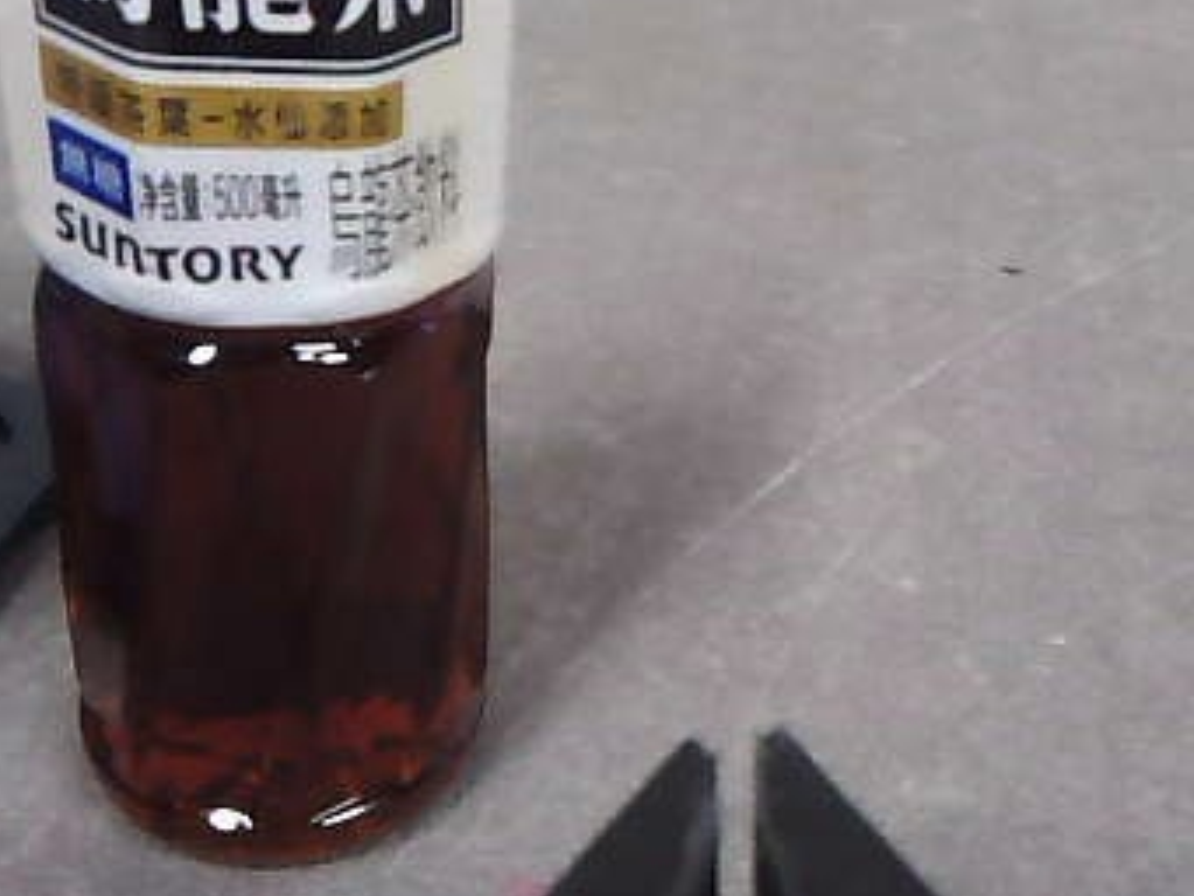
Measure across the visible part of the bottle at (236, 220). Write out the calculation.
True span ≈ 5.8 cm
Endpoints: (22, 220), (498, 220)
Apparent span = 498 − 22 = 476 px
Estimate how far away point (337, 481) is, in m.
0.21
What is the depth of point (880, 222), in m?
0.46
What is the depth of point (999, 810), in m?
0.28
